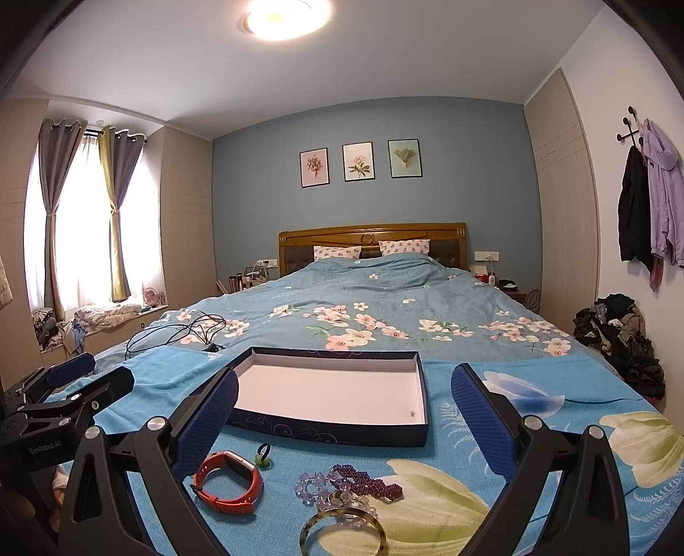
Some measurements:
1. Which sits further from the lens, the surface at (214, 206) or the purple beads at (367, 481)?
surface at (214, 206)
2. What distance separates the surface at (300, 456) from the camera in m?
0.23
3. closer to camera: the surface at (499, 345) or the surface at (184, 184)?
surface at (499, 345)
